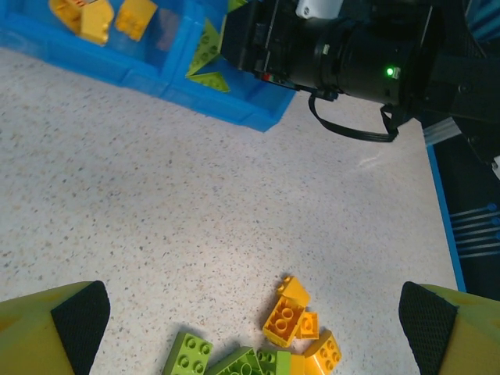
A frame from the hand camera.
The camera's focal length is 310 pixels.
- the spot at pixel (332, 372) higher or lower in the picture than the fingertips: Lower.
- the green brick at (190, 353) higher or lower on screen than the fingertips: Lower.
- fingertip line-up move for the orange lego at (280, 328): Right by 3 centimeters; down by 23 centimeters.
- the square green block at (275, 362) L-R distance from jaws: Right by 2 centimeters.
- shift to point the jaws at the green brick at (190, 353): Left by 6 centimeters; down by 19 centimeters.
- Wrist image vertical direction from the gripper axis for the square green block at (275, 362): Down.
